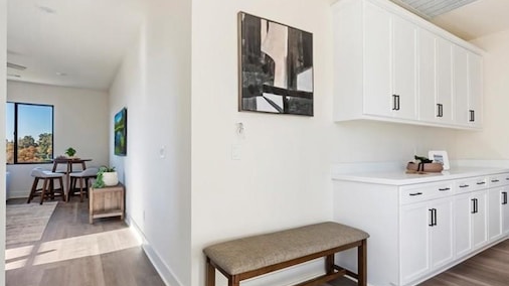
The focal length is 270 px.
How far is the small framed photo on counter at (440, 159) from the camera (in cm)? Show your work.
Edge pixels: (428, 157), (448, 157)
True size ~ 22.5 cm
Apparent size = 448 - 428 = 20 px
Distance from the camera = focal length * true size / apparent size = 270 * 22.5 / 20 = 303.8 cm
